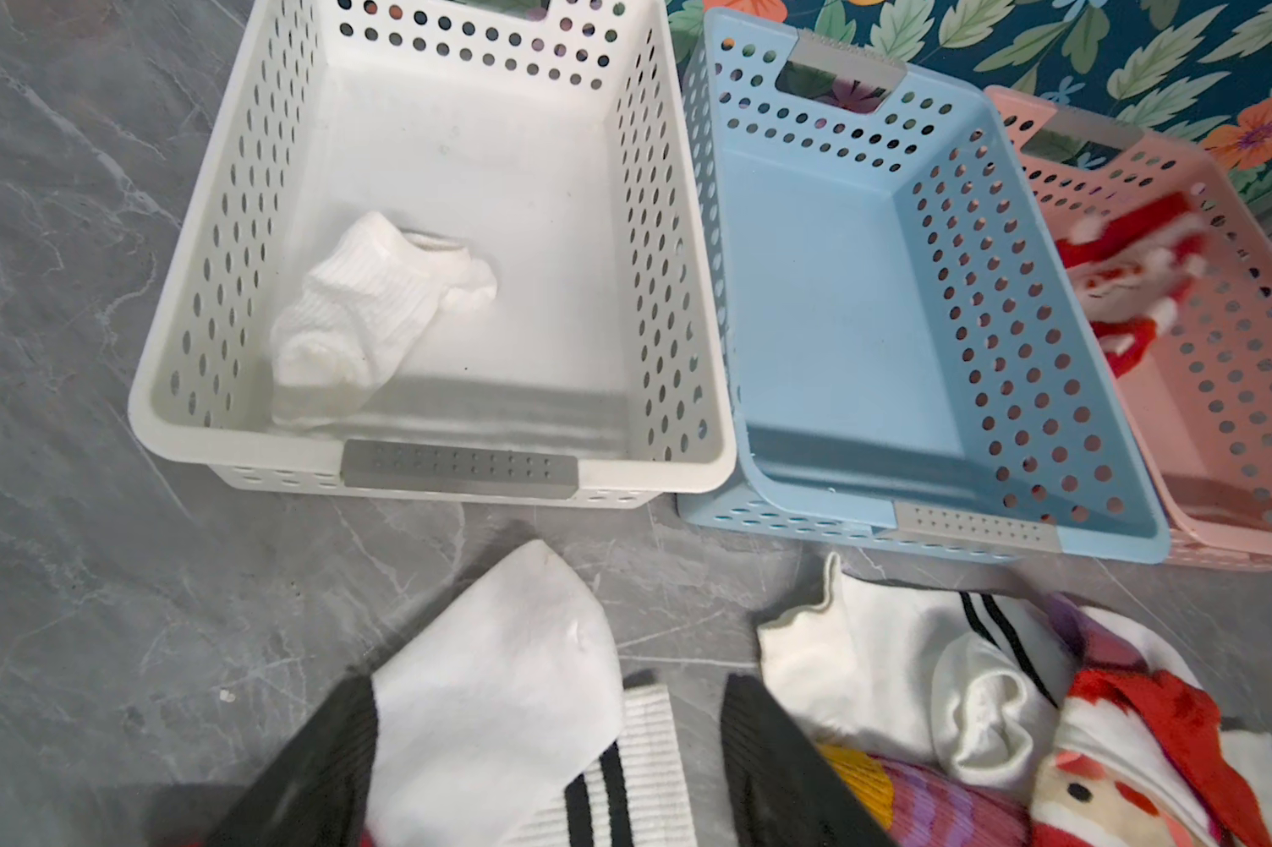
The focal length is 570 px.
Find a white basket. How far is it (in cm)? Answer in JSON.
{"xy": [499, 128], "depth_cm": 36.9}
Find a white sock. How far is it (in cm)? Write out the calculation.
Position in the image: (375, 293)
Endpoints: (317, 265), (399, 365)
Size in the image = √((399 − 317)² + (365 − 265)²) = 129 px
Actual size ≈ 5.7 cm
Depth = focal length × actual size / size in the image = 570 × 5.7 / 129 = 25.2 cm
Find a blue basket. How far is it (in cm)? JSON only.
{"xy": [934, 428], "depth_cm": 35.5}
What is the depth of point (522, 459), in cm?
19.8
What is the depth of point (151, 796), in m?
0.200
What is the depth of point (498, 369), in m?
0.299
